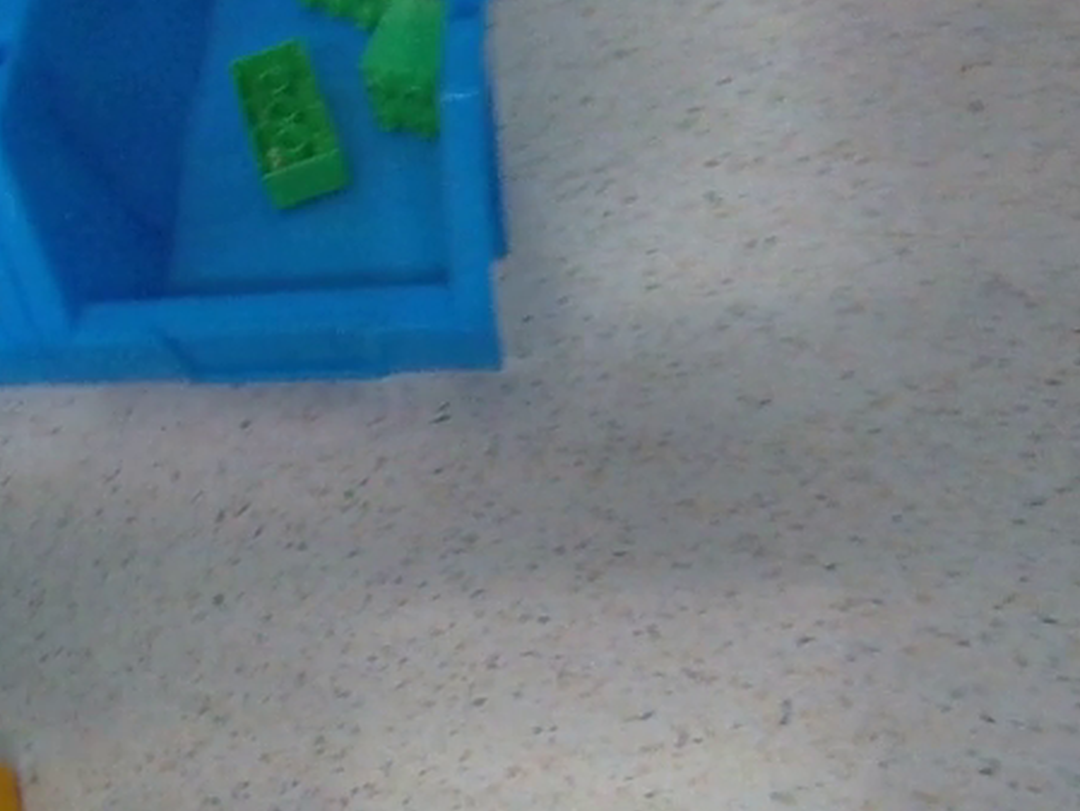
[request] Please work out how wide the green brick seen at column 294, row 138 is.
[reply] I'd put it at 32 millimetres.
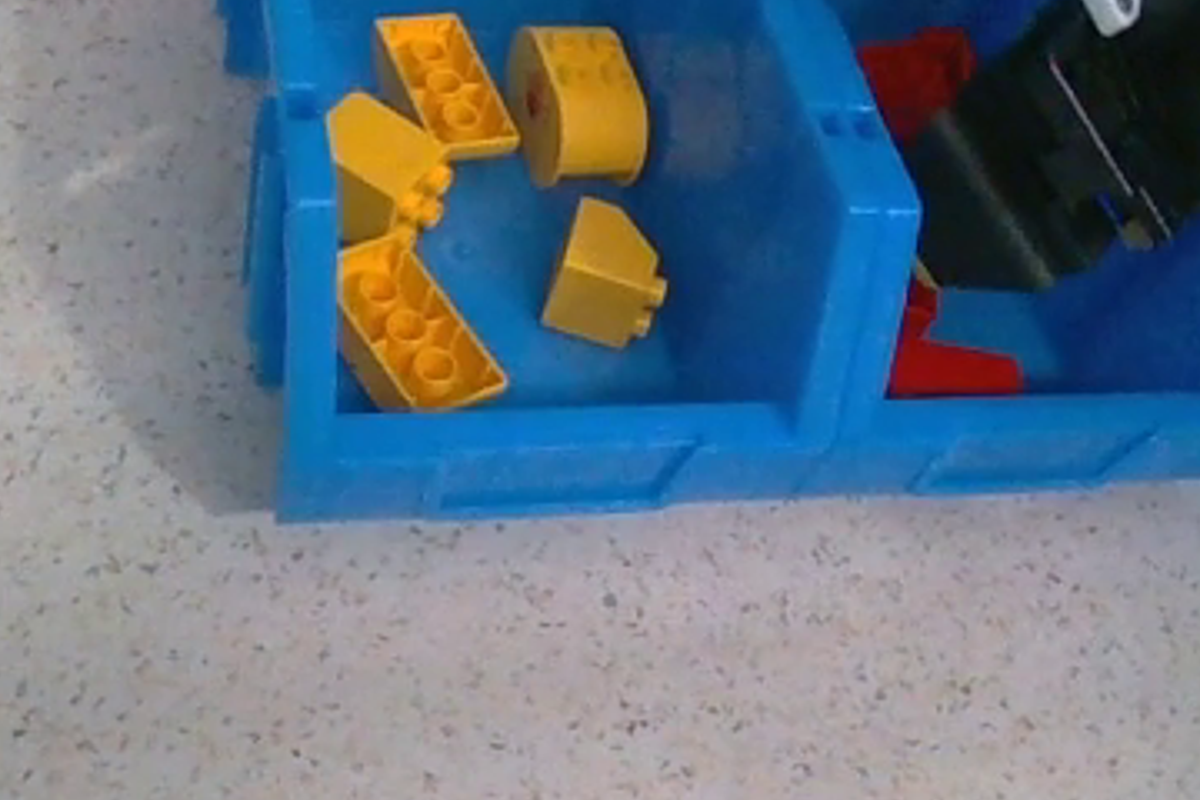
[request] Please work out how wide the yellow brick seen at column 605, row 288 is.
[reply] I'd put it at 34 millimetres.
